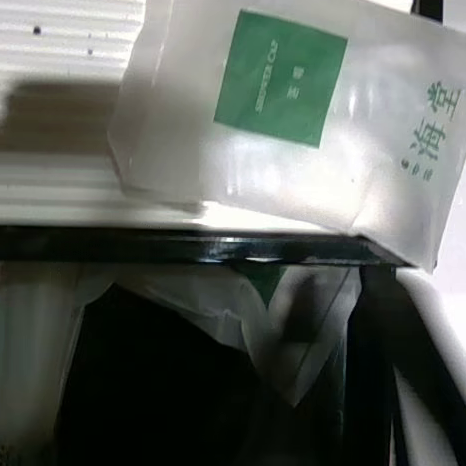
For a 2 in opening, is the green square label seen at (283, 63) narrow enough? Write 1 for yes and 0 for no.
1
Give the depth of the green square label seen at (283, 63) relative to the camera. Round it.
18 cm
